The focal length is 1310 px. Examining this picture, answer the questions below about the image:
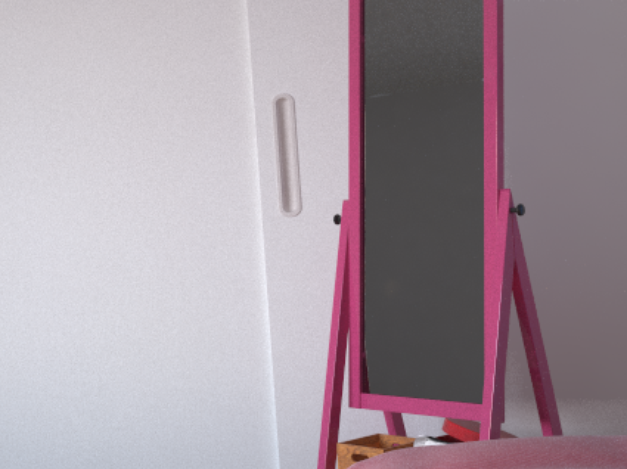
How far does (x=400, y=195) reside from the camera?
332cm

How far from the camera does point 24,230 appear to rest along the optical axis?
3.82 m

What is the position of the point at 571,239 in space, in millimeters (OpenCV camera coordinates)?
(704, 15, 3650)

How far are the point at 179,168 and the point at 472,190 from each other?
38.8 inches

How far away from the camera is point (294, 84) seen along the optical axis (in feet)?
12.2

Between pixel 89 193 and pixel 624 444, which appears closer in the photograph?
pixel 624 444

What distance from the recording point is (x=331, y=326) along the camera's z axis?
3.42m

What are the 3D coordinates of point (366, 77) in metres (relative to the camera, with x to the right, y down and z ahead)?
(0.14, -0.41, 3.42)

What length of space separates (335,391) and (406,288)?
0.34 m

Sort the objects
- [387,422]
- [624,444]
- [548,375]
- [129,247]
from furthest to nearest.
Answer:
[129,247] → [387,422] → [548,375] → [624,444]

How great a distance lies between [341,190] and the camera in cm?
370

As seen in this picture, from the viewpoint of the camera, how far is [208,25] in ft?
12.3

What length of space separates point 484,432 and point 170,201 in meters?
1.24

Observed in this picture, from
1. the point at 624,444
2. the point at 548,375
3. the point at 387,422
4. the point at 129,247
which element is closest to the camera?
the point at 624,444

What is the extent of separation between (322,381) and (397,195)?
2.23 ft

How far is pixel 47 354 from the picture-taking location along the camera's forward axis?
3.82m

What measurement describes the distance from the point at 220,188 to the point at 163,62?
40cm

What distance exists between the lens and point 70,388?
382 centimetres

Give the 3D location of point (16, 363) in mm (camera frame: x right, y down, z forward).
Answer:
(-883, 385, 3832)

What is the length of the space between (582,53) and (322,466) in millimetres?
1324

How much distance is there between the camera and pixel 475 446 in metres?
2.26

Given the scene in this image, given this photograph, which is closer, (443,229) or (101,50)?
(443,229)

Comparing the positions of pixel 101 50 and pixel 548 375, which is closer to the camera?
pixel 548 375
